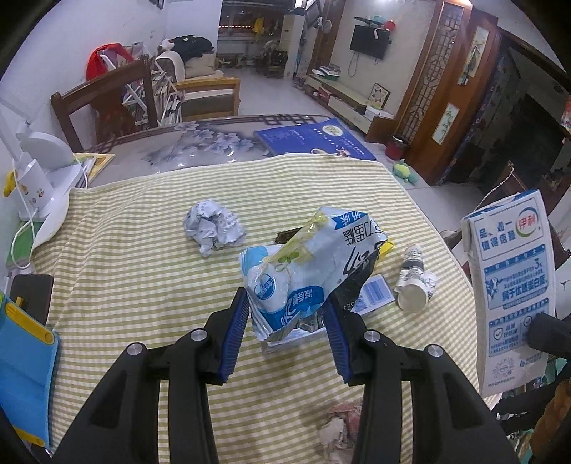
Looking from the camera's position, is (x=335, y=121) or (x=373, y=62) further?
(x=373, y=62)

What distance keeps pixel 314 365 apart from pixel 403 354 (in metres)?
0.170

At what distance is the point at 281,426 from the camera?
0.162 meters

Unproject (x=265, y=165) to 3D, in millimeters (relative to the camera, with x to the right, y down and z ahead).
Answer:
(-38, -141, 397)

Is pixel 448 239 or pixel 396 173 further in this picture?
pixel 396 173

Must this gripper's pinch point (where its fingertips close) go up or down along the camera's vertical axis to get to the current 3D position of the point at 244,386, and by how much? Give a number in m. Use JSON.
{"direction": "down", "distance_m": 0.112}

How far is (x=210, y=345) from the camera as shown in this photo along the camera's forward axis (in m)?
0.070

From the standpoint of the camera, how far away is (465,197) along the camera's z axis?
2.142 meters

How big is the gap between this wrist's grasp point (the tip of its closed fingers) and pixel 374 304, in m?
0.127

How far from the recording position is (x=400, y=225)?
362 millimetres

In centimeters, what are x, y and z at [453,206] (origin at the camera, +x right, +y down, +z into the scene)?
(188.3, -38.4, 191.1)

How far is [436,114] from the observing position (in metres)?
1.617

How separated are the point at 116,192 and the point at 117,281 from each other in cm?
18.7

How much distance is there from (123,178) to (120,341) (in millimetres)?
313

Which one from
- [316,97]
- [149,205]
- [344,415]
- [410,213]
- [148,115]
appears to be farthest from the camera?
[316,97]

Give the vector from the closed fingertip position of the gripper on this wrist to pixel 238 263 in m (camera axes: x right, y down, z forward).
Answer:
(-0.058, -0.006, 0.138)

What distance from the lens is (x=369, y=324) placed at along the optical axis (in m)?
0.244

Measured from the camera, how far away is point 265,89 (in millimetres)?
3060

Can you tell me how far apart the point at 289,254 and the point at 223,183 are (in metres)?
0.289

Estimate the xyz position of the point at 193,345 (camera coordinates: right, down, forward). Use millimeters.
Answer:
(-32, 36, 66)

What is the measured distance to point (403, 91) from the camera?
6.210 ft

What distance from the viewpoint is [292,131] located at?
0.493 m

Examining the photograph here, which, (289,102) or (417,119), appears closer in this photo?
(417,119)

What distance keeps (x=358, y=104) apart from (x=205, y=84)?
1.833 meters

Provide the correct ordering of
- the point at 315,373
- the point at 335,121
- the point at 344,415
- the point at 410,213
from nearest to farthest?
the point at 344,415
the point at 315,373
the point at 410,213
the point at 335,121

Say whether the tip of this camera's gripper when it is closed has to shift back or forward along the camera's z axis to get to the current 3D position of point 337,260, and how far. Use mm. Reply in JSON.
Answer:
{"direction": "back", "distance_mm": 27}

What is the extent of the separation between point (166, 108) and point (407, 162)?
244.9 centimetres
